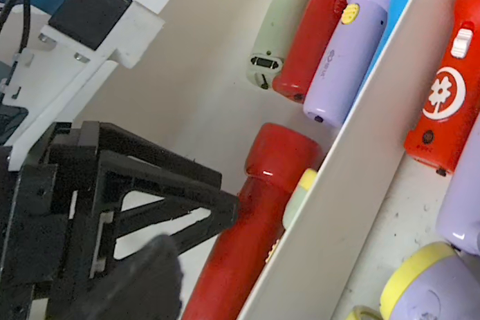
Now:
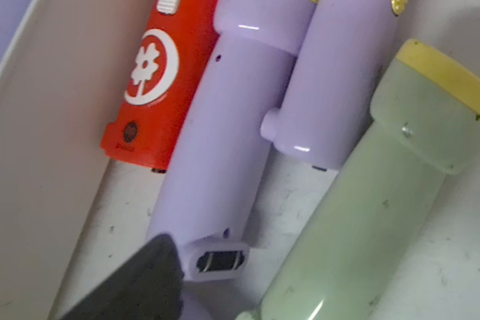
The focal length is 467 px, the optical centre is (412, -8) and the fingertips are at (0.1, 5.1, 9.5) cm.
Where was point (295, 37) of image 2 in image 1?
out of view
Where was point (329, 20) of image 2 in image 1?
out of view
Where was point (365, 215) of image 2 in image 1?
out of view
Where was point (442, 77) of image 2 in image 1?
out of view
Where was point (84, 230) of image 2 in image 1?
[378, 212]
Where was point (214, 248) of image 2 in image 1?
out of view
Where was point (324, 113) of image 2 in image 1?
out of view
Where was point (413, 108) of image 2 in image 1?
out of view
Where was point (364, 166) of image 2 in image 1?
out of view
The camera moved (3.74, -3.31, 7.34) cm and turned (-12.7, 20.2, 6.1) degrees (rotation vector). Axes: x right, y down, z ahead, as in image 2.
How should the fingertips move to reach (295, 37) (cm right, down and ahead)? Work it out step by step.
Same point in image 1: out of view, so can't triangulate
Depth ≈ 20.1 cm
Right of the camera ≈ -5.1 cm
Down from the camera ≈ 1.8 cm
From the fingertips = (right, down, depth) − fingertips = (-5.1, 1.8, 20.1) − (0.1, 5.1, 9.5) = (-5.2, -3.3, 10.6) cm
Between the fingers? no
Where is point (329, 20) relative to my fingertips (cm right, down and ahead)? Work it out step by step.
Same point in image 1: out of view, so can't triangulate
Depth ≈ 19.4 cm
Right of the camera = (x − centre x) × depth / focal length = (329 − 412) × 19.4 / 467 = -3.4 cm
Down from the camera = (y − centre y) × depth / focal length = (20 − (-8)) × 19.4 / 467 = 1.2 cm
From the fingertips = (right, down, depth) − fingertips = (-3.4, 1.2, 19.4) − (0.1, 5.1, 9.5) = (-3.5, -3.9, 9.9) cm
Between the fingers? no
